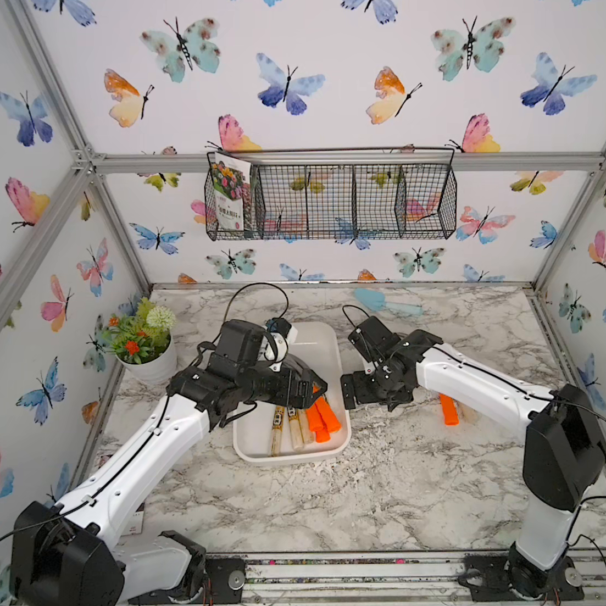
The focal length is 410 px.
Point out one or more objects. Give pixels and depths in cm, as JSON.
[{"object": "potted artificial flower plant", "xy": [143, 344], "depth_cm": 91.6}]
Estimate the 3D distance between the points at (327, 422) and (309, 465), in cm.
9.7
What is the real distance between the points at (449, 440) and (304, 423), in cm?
32.9
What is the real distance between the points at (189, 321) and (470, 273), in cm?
83.8
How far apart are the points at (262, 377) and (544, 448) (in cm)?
40.5
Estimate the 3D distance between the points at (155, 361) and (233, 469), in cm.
29.4
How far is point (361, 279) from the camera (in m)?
1.274
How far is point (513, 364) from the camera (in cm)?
105.9
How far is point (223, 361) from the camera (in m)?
0.604
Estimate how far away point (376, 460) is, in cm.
90.2
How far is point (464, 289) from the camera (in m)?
1.229
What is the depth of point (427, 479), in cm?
87.6
